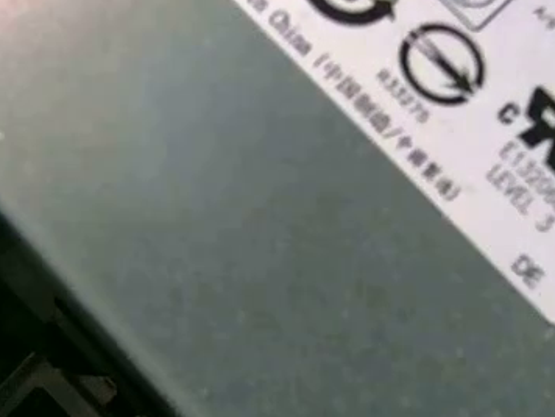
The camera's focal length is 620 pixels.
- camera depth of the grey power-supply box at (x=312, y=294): 3.6 cm.
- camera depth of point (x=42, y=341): 16.4 cm.
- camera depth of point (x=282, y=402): 3.4 cm.
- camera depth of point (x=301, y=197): 3.8 cm.
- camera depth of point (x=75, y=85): 3.6 cm.
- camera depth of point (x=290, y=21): 4.1 cm.
